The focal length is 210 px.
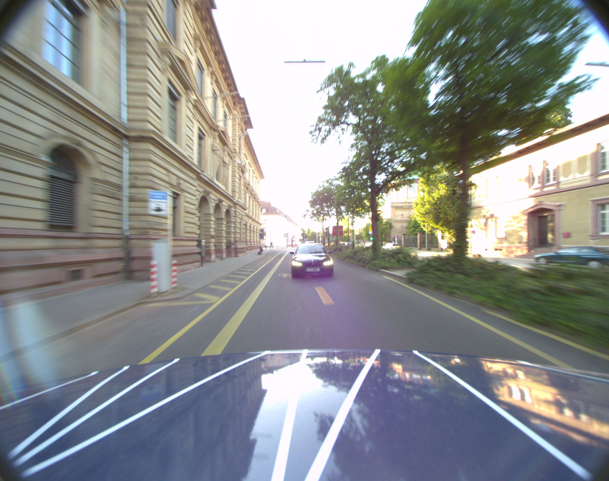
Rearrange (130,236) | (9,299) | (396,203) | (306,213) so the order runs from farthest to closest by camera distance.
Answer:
(396,203) > (306,213) > (130,236) > (9,299)

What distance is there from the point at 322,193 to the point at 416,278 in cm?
1632

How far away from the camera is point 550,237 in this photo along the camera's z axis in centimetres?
1917

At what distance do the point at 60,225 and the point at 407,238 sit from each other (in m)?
48.9

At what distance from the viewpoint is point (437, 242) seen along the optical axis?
127ft

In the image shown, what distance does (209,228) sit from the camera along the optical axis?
611 inches

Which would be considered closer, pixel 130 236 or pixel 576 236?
pixel 130 236

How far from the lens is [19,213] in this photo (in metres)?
5.12

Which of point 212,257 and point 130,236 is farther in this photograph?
point 212,257

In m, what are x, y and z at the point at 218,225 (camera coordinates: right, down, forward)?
(-7.47, -1.49, 18.28)

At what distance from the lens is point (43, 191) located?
5.76 m

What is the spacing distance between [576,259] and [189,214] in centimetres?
2290

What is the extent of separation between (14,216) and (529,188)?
1260 inches

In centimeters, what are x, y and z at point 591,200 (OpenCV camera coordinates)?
(2125, -314, 1589)

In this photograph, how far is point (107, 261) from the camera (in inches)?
287

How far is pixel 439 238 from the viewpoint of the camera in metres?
32.7

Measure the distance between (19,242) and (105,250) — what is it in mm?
2411

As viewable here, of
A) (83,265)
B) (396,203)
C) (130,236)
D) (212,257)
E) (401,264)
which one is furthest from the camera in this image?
(396,203)

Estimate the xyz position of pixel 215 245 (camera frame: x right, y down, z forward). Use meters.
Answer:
(-7.66, 0.26, 18.21)

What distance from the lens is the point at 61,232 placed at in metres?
6.61

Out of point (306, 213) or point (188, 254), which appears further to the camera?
point (306, 213)

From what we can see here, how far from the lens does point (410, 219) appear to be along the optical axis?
45.7m

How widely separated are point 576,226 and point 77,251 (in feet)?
99.0
